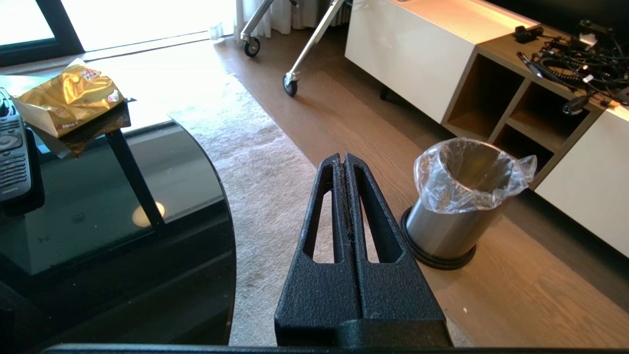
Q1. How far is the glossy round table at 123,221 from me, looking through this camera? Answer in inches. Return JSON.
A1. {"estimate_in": 15.9}

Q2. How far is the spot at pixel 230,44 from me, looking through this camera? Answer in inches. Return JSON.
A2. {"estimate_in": 70.3}

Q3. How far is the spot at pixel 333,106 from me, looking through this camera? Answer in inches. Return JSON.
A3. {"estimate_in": 57.0}

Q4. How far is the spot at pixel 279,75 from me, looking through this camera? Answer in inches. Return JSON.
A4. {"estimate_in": 63.1}

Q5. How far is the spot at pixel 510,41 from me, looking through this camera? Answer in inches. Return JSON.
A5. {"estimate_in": 39.4}

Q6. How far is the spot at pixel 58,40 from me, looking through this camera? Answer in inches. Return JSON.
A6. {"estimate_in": 60.7}

